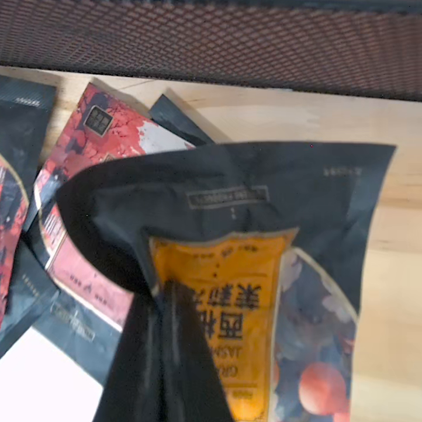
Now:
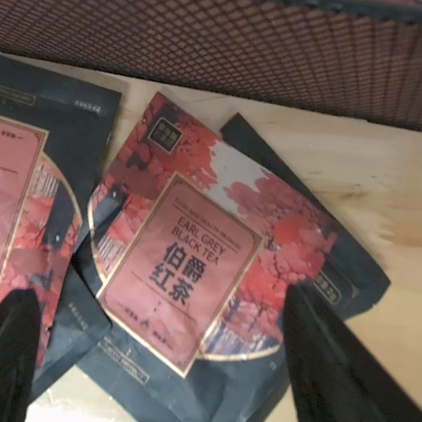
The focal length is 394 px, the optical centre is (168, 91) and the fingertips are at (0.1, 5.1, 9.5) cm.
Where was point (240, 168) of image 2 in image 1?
[166, 144]
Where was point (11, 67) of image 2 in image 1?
out of view
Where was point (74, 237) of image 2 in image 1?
[22, 217]
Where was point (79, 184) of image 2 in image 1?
[25, 170]
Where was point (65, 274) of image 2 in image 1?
[16, 249]
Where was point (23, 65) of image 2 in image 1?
out of view
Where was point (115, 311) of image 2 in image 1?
[62, 279]
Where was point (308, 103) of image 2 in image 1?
[238, 79]
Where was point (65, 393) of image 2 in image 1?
[25, 352]
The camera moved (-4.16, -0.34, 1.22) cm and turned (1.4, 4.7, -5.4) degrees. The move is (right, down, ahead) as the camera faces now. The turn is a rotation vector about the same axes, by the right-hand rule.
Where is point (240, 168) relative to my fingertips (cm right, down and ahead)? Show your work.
Match in image 1: (166, 144)
Lens distortion: small
With the camera's turn undone = (166, 144) rotated by (-1.4, -4.7, 5.4) degrees = (128, 152)
Parallax in x = 128 - 240 = -112 px
Pixels from centre = 128 - 168 = -40 px
Depth = (focal length * move right - pixels from centre * move ahead) / parallax = (394 * (-4.16) - (-40) * 1.22) / (-112) = (-1639.04 - (-48.8)) / (-112) = -1590.24 / (-112) = 14.2 cm
Right of the camera ~ 2.6 cm
Down from the camera ~ 2.6 cm
From the fingertips = (right, down, depth) - fingertips = (2.6, 2.6, 14.2) - (0.1, 5.1, 9.5) = (2.5, -2.5, 4.7) cm
Between the fingers? no
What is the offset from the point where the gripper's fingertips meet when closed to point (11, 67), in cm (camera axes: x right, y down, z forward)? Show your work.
Match in image 1: out of view, so can't triangulate
Depth ~ 14.2 cm
Right of the camera = (x - centre x) * depth / focal length = (11 - 168) * 14.2 / 394 = -5.7 cm
Down from the camera = (y - centre y) * depth / focal length = (67 - 91) * 14.2 / 394 = -0.9 cm
From the fingertips = (right, down, depth) - fingertips = (-5.7, -0.9, 14.2) - (0.1, 5.1, 9.5) = (-5.8, -6.0, 4.7) cm
Between the fingers? no
